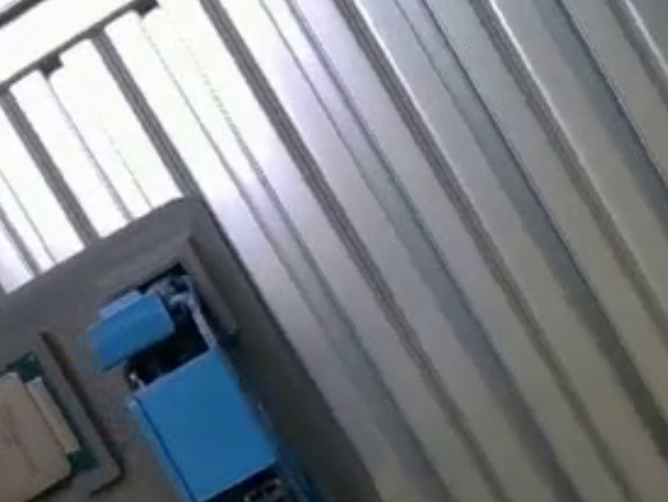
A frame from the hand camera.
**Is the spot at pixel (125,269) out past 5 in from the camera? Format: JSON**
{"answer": true}

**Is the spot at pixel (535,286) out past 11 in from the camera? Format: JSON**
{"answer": true}

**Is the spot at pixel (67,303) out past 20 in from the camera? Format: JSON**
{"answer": false}

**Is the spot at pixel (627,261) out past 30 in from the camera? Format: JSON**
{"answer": false}

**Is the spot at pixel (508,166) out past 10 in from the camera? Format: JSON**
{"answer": true}

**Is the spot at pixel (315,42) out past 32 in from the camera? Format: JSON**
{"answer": false}

